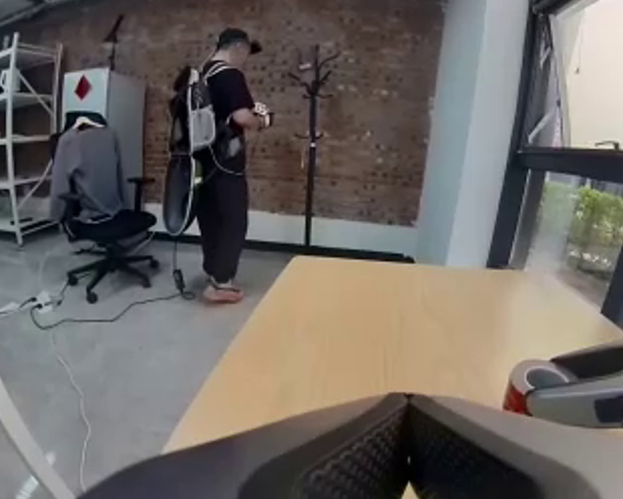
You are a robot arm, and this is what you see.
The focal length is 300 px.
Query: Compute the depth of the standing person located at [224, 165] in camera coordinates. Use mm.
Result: Maybe 1714mm.
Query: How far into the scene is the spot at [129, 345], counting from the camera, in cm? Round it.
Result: The depth is 153cm.
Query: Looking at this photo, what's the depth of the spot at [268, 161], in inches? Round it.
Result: Somewhere near 107in.
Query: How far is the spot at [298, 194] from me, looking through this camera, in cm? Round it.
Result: Close to 277cm.
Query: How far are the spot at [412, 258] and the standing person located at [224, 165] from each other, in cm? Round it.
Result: 180cm or so.
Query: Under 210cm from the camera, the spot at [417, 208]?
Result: No.
